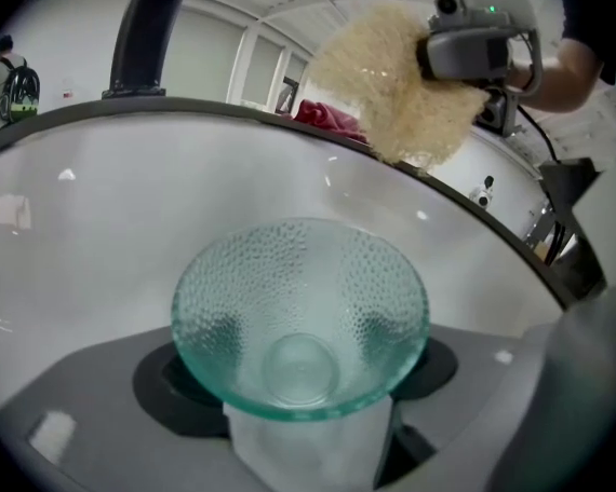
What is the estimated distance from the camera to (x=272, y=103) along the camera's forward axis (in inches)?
115.28

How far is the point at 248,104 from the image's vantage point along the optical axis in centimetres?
253.3

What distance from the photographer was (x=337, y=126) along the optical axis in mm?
226

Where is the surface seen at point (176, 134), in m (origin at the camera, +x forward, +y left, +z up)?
(0.077, 0.089, 0.076)

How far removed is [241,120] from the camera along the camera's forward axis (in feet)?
0.379

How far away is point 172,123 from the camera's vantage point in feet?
0.245

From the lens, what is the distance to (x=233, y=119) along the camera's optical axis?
110 millimetres

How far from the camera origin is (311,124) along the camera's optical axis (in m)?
0.205

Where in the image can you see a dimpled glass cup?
(299, 289)

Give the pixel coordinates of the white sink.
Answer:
(84, 235)

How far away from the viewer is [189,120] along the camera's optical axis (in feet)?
0.273
